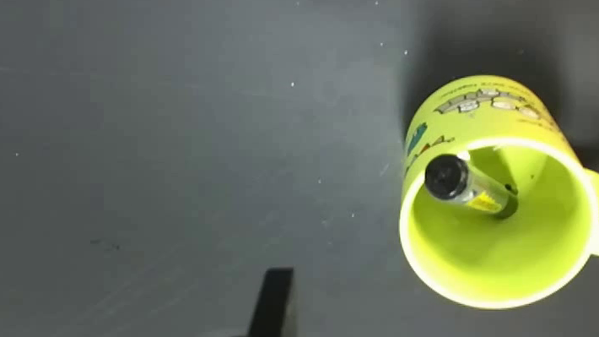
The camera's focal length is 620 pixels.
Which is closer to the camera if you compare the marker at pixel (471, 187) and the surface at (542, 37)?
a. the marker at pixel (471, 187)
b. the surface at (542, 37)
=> a
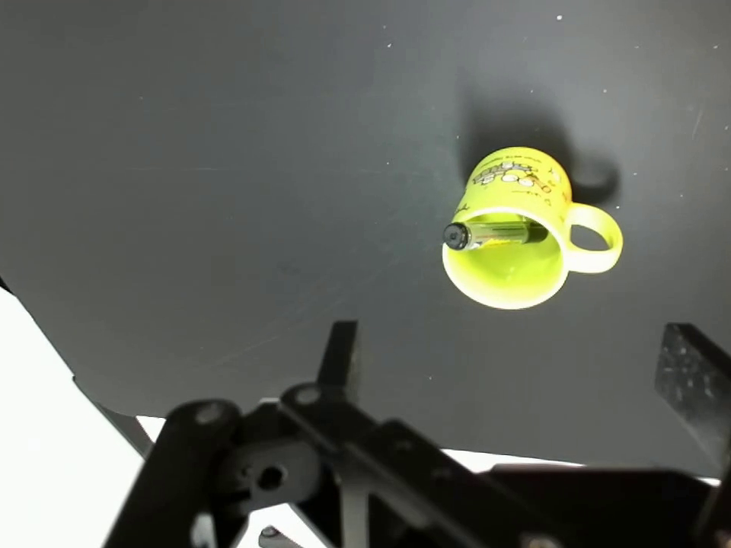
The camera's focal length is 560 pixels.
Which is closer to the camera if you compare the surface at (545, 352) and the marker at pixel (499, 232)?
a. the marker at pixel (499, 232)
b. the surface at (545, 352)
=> a
